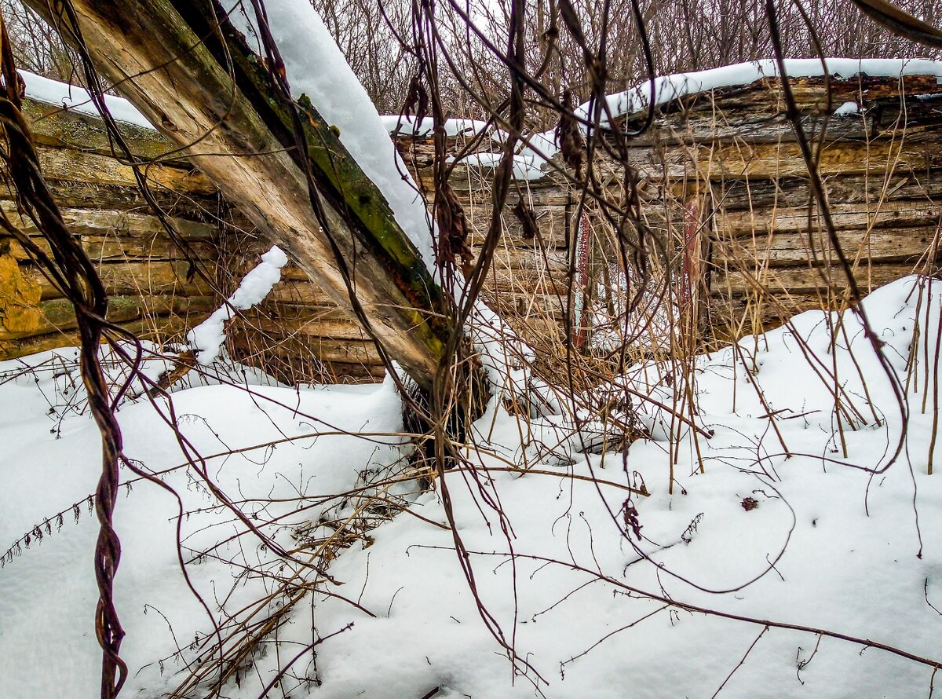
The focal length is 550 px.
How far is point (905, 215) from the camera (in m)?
4.709
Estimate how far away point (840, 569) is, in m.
2.240
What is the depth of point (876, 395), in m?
2.956
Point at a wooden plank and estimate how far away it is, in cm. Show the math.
Location: (801, 279)
Edge pixels: (710, 286), (912, 270)
Size in pixels = √((912 - 710)² + (286 - 270)²) = 203 px
True size ≈ 176.1 cm
Depth = focal length · true size / size in pixels = 550 · 176.1 / 203 = 477.1 cm
